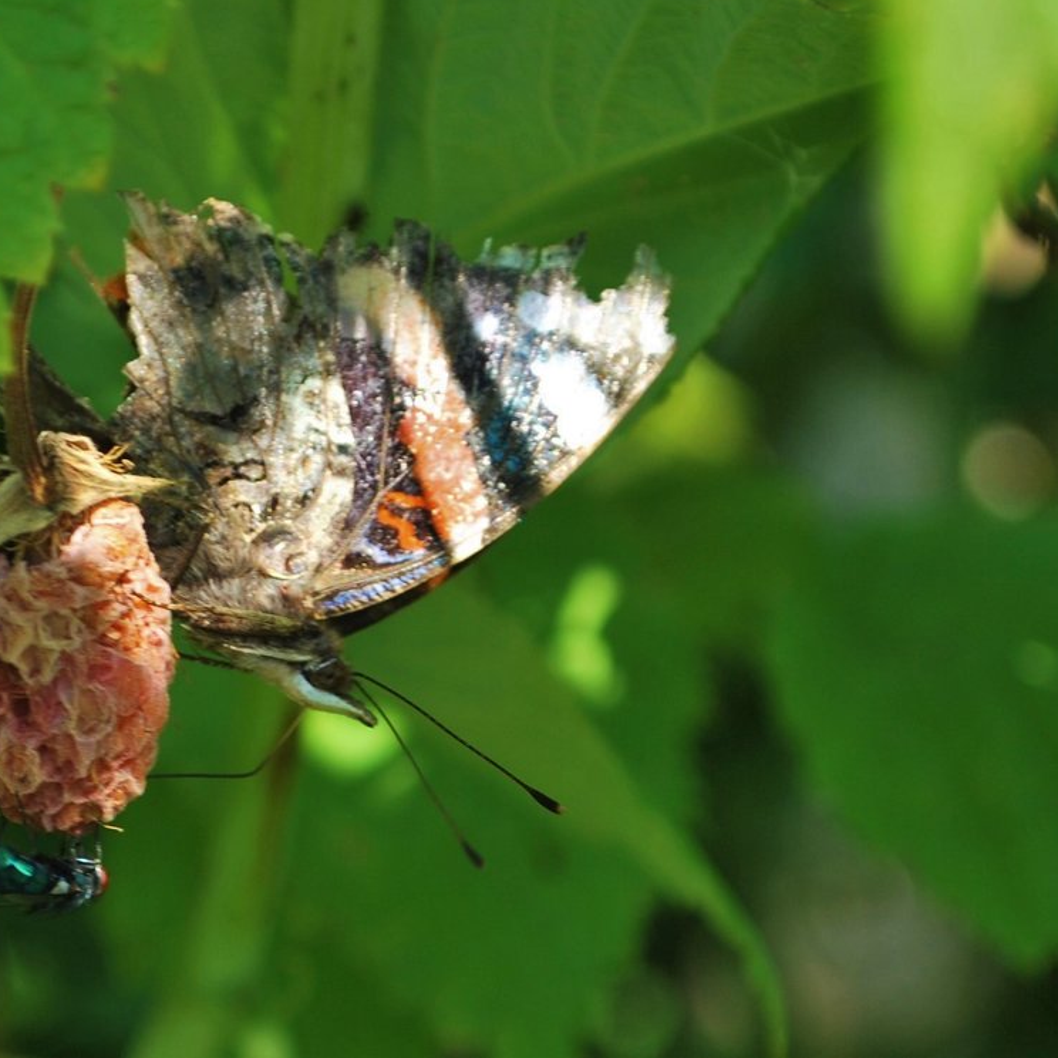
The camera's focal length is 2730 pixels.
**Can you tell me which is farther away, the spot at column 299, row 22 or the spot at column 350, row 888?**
the spot at column 350, row 888

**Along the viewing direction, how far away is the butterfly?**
about 0.17 metres

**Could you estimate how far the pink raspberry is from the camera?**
about 0.15 metres

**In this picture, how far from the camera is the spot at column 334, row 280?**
about 0.17 metres

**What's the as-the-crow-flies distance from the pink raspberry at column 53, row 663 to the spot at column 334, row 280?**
about 0.03 metres

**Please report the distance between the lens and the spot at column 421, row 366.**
about 0.17 metres

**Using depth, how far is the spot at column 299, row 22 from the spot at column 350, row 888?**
about 0.08 metres

